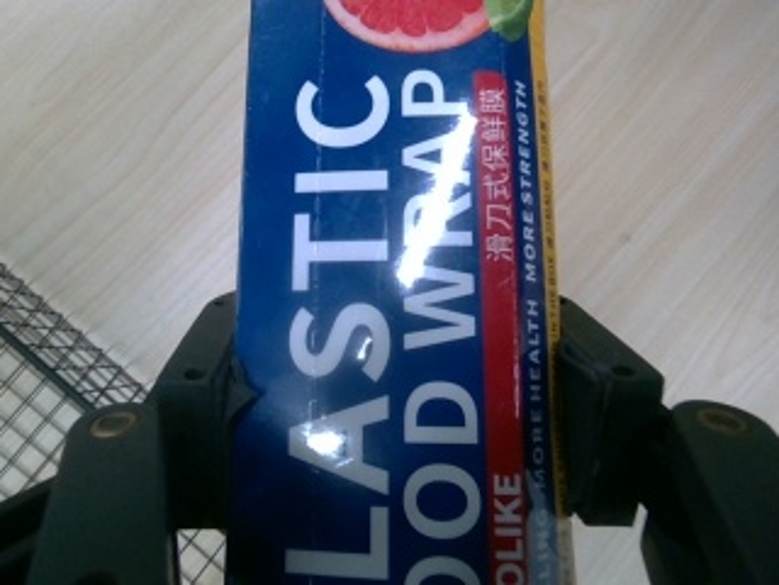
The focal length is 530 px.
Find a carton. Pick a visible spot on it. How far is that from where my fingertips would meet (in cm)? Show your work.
Where the fingertips would meet: at (378, 327), depth ≈ 11.4 cm
Carton: at (390, 303), depth ≈ 7.9 cm
Forward = object depth - fingertip depth = 7.9 - 11.4 = -3.5 cm
Right of the fingertips ≈ -0.1 cm
Down from the fingertips ≈ -0.6 cm
Distance = sqrt(forward^2 + right^2 + down^2) = sqrt((-3.5)^2 + (-0.1)^2 + (-0.6)^2) = 3.6 cm
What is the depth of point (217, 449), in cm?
7.5
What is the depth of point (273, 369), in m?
0.080
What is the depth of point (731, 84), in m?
0.278
